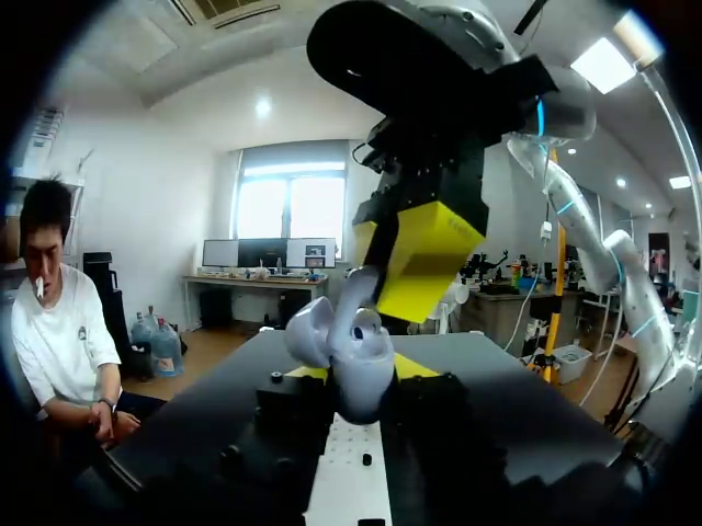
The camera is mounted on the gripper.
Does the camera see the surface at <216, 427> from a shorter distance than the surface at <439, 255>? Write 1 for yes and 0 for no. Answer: 0
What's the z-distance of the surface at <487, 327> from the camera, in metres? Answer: approximately 1.36 m
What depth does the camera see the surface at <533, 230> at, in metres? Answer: approximately 2.64 m
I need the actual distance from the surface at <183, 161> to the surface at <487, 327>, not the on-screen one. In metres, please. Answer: approximately 3.51 m
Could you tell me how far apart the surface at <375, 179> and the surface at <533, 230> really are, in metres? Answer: approximately 2.39 m
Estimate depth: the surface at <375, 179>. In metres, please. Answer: approximately 2.77 m
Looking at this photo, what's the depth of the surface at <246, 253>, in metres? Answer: approximately 2.52 m
